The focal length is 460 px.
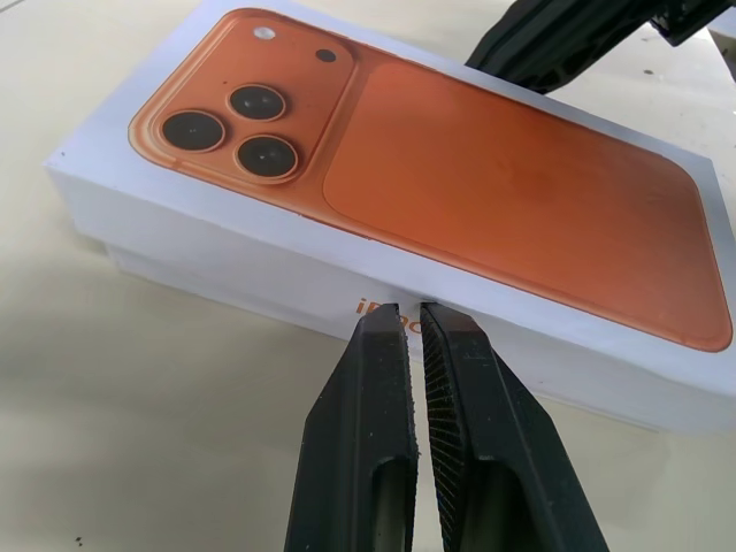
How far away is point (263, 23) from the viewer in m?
0.136

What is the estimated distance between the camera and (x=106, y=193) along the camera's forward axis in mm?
98

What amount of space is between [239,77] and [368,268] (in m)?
0.066

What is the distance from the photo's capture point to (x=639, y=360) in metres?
0.098

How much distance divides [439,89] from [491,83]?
0.068 ft

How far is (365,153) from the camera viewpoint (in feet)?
0.374

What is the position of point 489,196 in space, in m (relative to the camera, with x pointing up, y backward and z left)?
(0.021, -0.114, -0.031)

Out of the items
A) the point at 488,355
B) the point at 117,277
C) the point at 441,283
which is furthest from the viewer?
the point at 117,277

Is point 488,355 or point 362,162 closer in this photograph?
point 488,355

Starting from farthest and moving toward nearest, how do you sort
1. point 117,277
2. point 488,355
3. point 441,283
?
point 117,277, point 441,283, point 488,355

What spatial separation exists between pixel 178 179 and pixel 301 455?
6.8cm

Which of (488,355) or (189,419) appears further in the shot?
(189,419)

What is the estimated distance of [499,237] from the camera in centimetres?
10.7

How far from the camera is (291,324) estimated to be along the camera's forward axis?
5.24 inches

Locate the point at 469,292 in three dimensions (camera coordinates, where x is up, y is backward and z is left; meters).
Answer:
(-0.003, -0.097, -0.022)

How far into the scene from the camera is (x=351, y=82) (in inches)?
5.06

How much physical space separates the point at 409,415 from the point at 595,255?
0.074 meters

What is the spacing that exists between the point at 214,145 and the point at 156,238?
0.086 ft

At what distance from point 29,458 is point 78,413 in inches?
0.52

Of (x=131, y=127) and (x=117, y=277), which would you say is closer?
(x=131, y=127)

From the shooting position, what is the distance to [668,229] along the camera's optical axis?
0.124 metres

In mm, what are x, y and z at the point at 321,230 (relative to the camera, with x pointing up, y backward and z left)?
(10, -99, 10)

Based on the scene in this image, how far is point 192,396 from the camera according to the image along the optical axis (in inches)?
4.65
